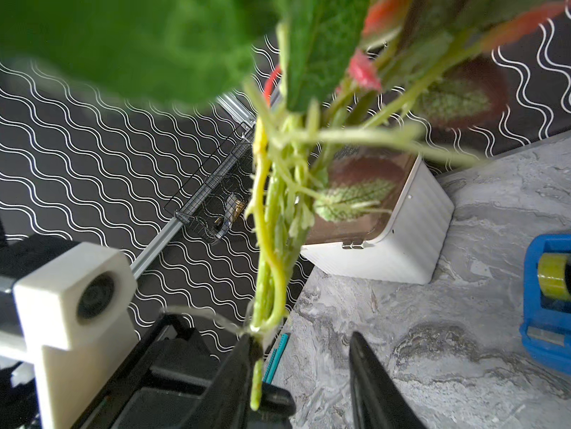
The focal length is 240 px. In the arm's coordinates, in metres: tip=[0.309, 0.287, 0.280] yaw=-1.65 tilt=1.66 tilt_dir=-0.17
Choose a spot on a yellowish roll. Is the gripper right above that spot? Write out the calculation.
Yellowish roll: at (554, 262)
Where the gripper would land: (304, 347)
Error right in the picture ≈ 0.134 m
Error up in the picture ≈ 0.131 m
Picture right, in the arm's axes = (cos(yaw), sin(yaw)) = (cos(-1.65), sin(-1.65)) = (-0.079, -0.997)
Picture up, in the arm's axes = (-sin(yaw), cos(yaw)) = (0.997, -0.079)
Move = error right × picture right + error up × picture up = 0.134 × (-0.079, -0.997) + 0.131 × (0.997, -0.079) = (0.120, -0.144) m
Goal = tip + move = (0.309, 0.287) + (0.120, -0.144) = (0.429, 0.143) m
Length of the move = √(0.120² + (-0.144)²) = 0.187 m
Lined up (within 0.02 m)? 0.187 ≥ 0.02, so no
